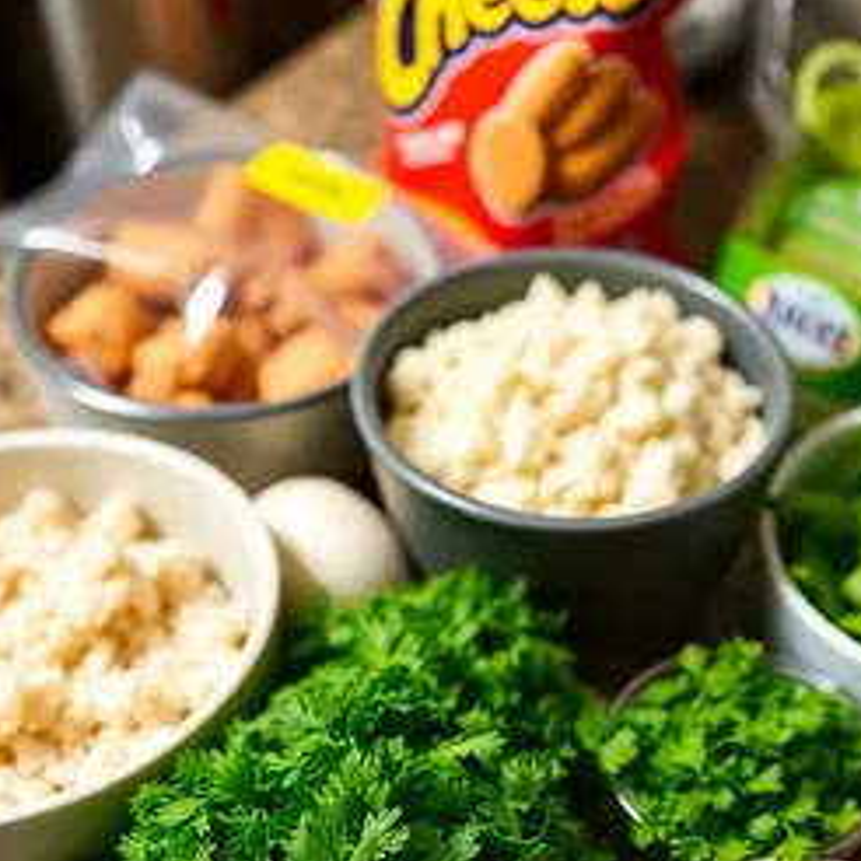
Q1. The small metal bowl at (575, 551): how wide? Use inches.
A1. 4.7 inches

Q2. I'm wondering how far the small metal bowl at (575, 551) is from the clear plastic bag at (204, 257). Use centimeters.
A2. 17.3 centimeters

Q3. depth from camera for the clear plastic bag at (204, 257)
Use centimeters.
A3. 73.7 centimeters

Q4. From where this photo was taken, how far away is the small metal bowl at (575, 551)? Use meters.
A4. 0.649 meters

